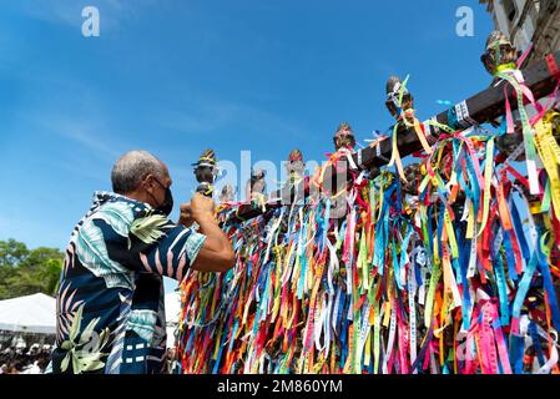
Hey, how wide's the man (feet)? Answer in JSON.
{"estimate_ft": 1.8}
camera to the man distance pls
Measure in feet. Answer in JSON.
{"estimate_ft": 5.6}
